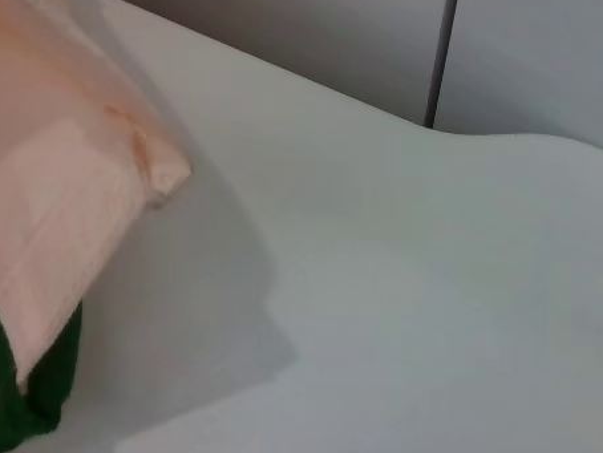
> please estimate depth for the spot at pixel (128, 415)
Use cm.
approx. 25.1 cm
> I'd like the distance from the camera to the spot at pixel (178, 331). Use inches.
approx. 10.5 in
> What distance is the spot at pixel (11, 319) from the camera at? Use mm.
approx. 224 mm
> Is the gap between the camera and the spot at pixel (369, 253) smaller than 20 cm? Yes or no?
no
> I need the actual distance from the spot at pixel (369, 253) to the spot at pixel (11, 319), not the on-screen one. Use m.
approx. 0.121 m
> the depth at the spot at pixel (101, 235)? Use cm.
approx. 20.8 cm
